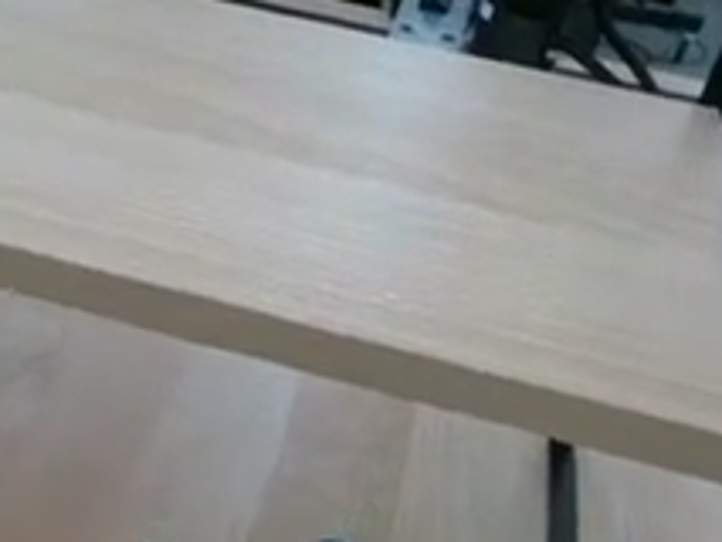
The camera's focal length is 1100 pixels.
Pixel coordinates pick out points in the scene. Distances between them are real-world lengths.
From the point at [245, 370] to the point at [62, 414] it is 3.3 inches.
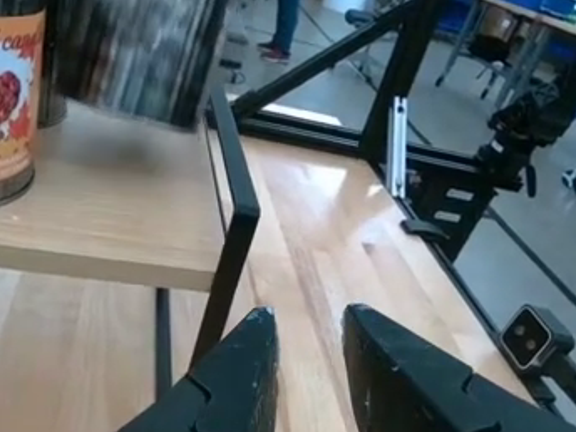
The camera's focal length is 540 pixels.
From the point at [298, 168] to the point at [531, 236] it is 91.9 inches.
